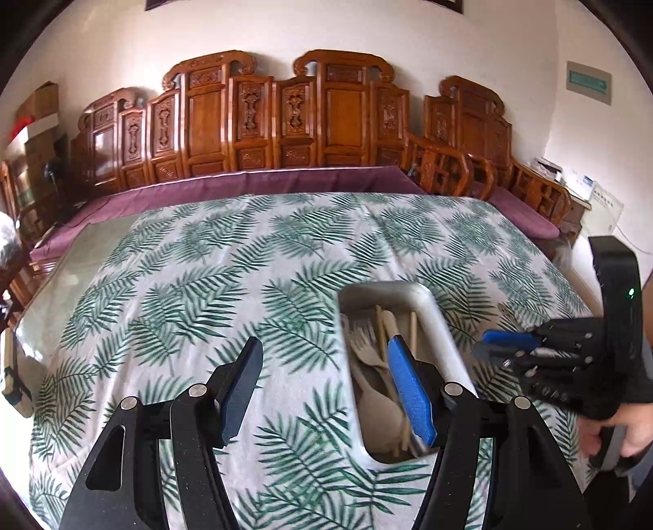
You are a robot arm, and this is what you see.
- Relative to pixel (x=447, y=414), how far back does pixel (x=261, y=124) sit? [millimeters] Return JSON.
- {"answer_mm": 952}
- What depth does the camera see pixel (x=418, y=92) at? [millimeters] Return JSON.
- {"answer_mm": 1027}
- How far does pixel (x=364, y=414) sit from pixel (x=300, y=223)? [millimeters] Return JSON.
- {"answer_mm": 389}
- Would you say pixel (x=299, y=184) is behind pixel (x=300, y=223), depth-wise, from the camera's view? Return JSON.
- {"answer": true}
- What's the camera depth reading for pixel (x=364, y=414)? [millimeters] Return JSON.
- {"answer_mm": 210}
